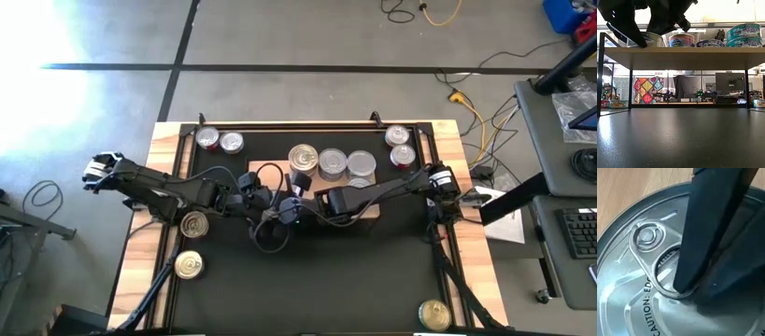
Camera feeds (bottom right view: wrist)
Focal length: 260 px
Between the silver-lidded tin at (714, 319) and point (607, 274), what's the distance?

0.036 metres

What's the distance to the silver-lidded tin at (714, 319) from the camera position?

0.075 metres

Quick one: depth of point (635, 244)?

0.083 metres

Can you tell if point (631, 289) is more than 0.05 metres away from the camera? (yes/no)

yes

